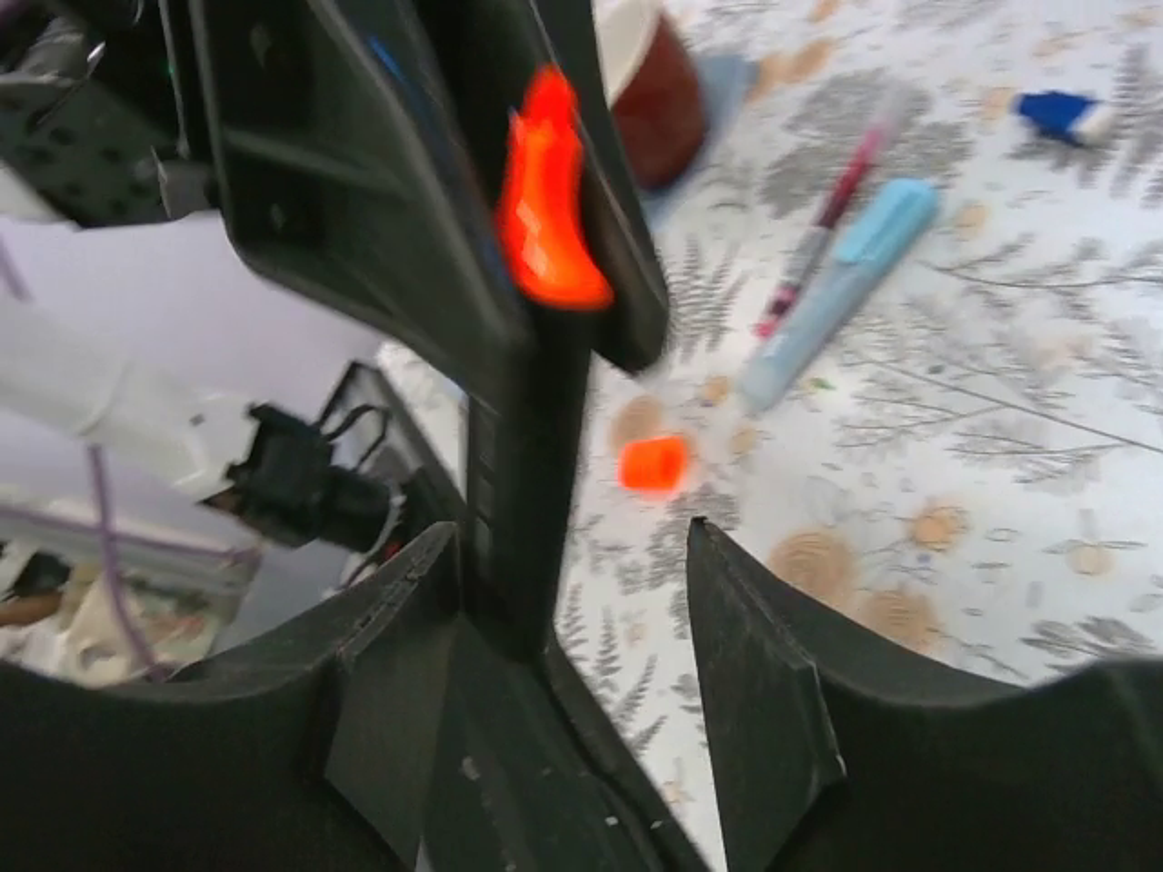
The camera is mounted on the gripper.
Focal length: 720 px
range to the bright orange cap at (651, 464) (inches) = 14.2
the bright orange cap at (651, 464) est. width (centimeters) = 3.5
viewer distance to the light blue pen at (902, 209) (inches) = 11.8
